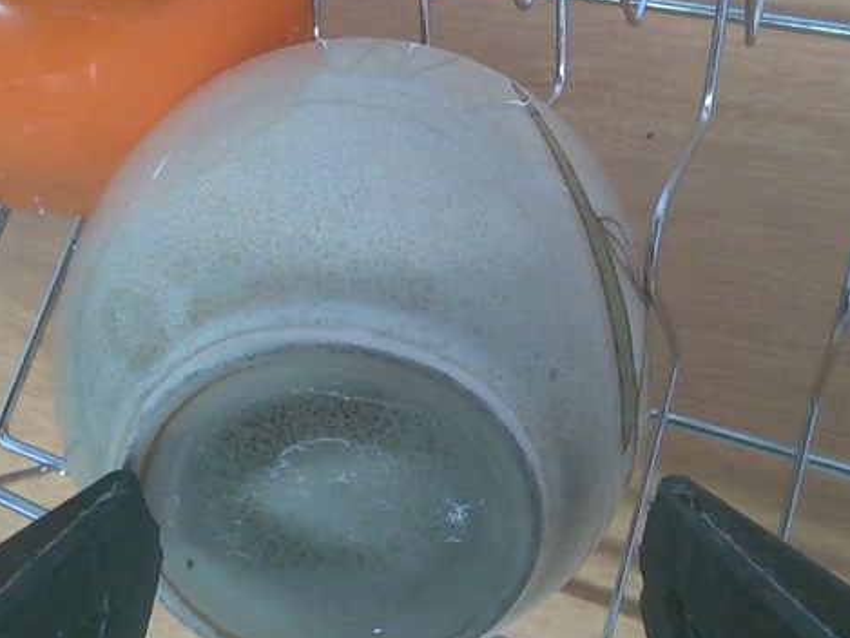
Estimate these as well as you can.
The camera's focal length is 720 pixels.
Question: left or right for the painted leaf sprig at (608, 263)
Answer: Confirmed: right.

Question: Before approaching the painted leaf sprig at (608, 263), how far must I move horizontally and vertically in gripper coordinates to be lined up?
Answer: It's 31 mm right and 26 mm up.

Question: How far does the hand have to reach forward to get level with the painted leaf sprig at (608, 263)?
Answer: Still 24 mm.

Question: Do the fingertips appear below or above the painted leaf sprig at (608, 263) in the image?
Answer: In the image, the fingertips are below the painted leaf sprig at (608, 263).

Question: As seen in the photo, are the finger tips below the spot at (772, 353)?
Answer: Yes.

